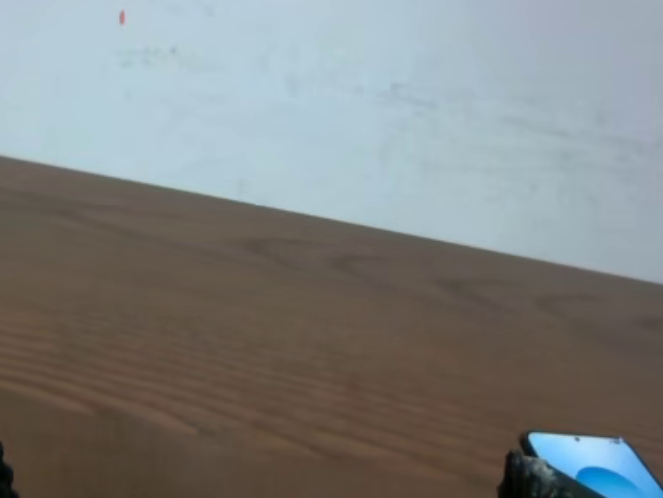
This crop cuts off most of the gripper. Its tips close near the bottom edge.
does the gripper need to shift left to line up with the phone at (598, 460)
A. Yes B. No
B. No
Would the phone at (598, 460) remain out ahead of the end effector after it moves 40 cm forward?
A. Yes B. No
B. No
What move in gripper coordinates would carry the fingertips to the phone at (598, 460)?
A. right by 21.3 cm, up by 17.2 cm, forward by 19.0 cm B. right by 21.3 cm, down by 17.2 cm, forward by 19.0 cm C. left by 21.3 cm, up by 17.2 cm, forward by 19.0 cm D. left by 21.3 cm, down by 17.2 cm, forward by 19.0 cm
B. right by 21.3 cm, down by 17.2 cm, forward by 19.0 cm
